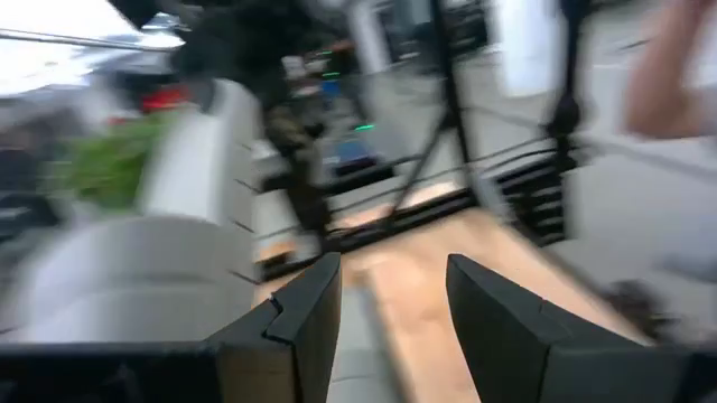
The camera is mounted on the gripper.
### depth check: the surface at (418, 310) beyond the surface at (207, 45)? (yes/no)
Yes.

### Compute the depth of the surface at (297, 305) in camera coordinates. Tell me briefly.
Relative to the camera, the surface at (297, 305) sits at a depth of 7.1 cm.

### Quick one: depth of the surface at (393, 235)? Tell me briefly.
Looking through the camera, the surface at (393, 235) is about 91.3 cm away.

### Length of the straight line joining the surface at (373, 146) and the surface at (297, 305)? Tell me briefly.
Going straight from the surface at (373, 146) to the surface at (297, 305) covers 139.6 cm.

